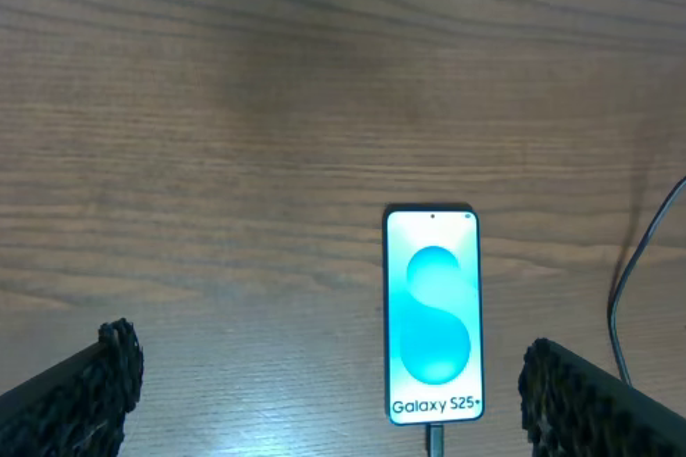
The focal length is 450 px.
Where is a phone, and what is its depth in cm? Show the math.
Location: (431, 229)
Endpoints: (429, 205), (436, 421)
Size in the image = √((436 - 429)² + (421 - 205)²) = 216 px
Physical size ≈ 16.1 cm
Distance from the camera = focal length · physical size / size in the image = 450 · 16.1 / 216 = 33.5 cm
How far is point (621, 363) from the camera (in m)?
0.367
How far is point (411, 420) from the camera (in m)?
0.328
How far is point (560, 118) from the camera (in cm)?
38.2
